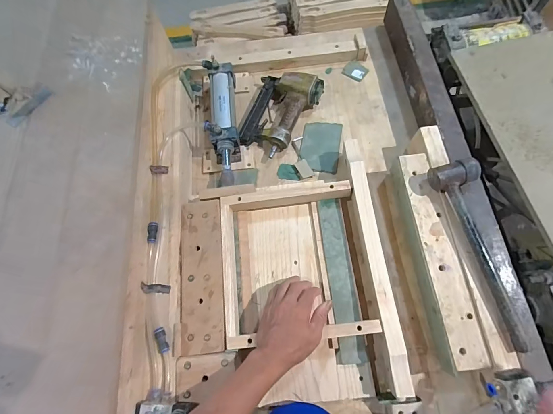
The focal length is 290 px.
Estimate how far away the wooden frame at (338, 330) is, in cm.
56.7
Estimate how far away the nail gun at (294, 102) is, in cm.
70.1
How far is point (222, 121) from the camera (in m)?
0.64
